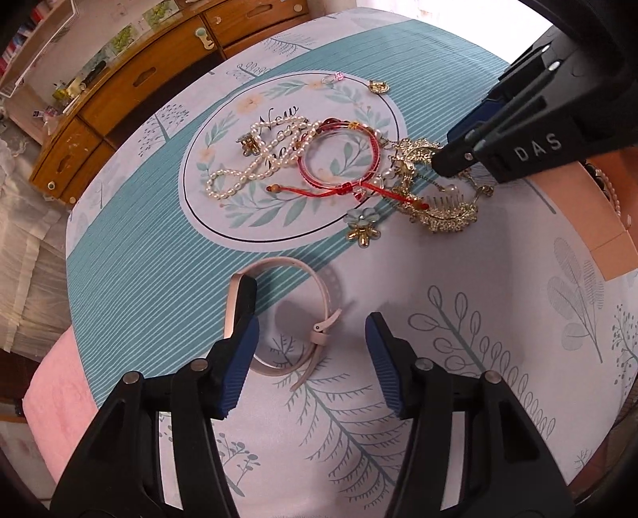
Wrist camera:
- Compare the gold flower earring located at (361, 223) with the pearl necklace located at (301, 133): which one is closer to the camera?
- Pretty sure it's the gold flower earring.
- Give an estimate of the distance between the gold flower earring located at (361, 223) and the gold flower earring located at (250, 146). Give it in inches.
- The distance is about 4.4 inches.
